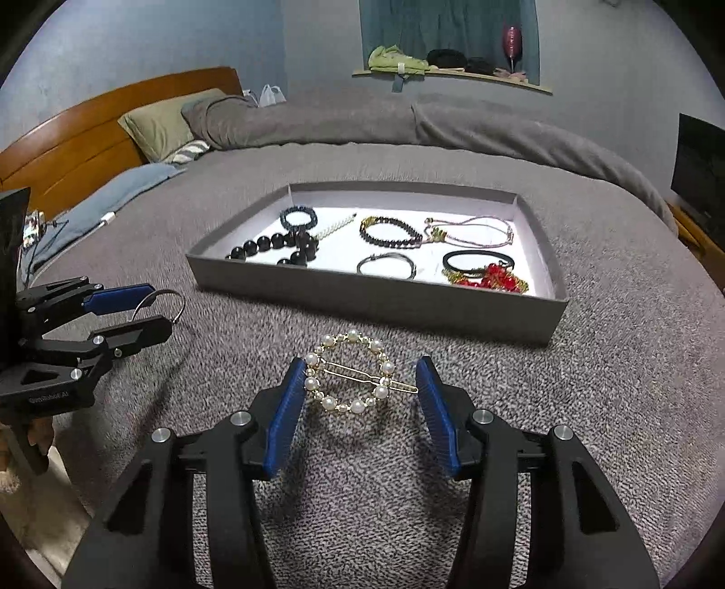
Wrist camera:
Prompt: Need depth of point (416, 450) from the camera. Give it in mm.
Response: 120 millimeters

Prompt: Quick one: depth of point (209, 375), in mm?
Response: 154 millimeters

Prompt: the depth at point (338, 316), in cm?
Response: 18.3 centimeters

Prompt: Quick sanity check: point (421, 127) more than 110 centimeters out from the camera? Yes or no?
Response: no

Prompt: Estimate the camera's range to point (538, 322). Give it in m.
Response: 0.140 meters

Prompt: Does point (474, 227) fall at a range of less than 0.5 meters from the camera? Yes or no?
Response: yes

